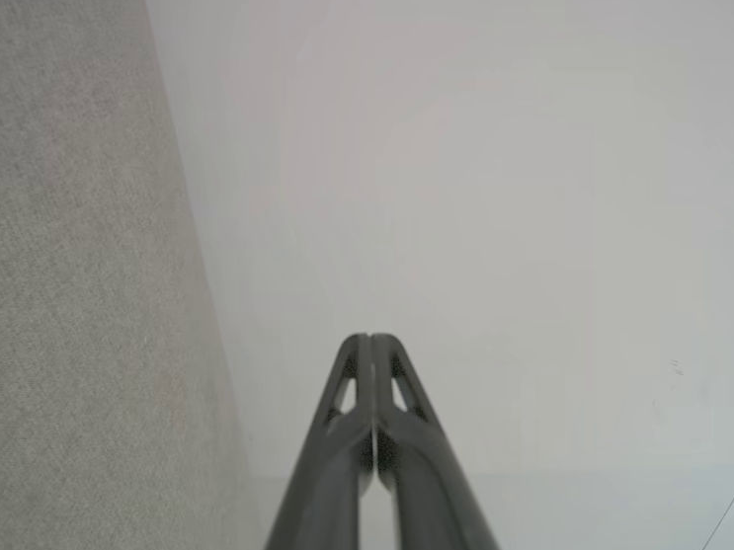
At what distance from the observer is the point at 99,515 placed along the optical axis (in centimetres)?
25.3

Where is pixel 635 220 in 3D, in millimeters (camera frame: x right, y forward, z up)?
(311, 563, 63)

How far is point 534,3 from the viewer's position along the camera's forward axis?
47.5cm

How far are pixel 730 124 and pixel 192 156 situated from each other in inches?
22.99

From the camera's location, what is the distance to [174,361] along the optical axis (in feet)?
1.138

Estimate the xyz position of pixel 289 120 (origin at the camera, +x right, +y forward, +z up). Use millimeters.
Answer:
(-87, 558, 175)

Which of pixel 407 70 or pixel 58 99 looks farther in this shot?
pixel 407 70

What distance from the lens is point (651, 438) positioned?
2.394ft

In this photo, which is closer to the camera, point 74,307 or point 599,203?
point 74,307

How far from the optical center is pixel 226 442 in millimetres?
469

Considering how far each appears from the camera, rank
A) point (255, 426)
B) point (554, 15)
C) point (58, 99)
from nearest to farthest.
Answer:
point (58, 99) → point (554, 15) → point (255, 426)

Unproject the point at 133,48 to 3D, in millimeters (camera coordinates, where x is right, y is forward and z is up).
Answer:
(-147, 309, 143)

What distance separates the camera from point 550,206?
57.8 cm

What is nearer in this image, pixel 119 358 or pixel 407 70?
pixel 119 358

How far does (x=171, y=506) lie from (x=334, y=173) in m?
0.386

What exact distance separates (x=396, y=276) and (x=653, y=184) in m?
0.316

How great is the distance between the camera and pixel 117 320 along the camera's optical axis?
27.3cm

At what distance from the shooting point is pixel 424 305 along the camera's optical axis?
0.665 meters

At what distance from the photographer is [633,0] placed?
462mm

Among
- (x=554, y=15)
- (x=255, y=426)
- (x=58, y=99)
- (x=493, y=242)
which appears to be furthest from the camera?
(x=255, y=426)

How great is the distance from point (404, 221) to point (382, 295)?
11.2cm

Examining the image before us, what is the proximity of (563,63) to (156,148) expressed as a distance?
1.327 ft

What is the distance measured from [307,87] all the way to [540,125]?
0.258 m
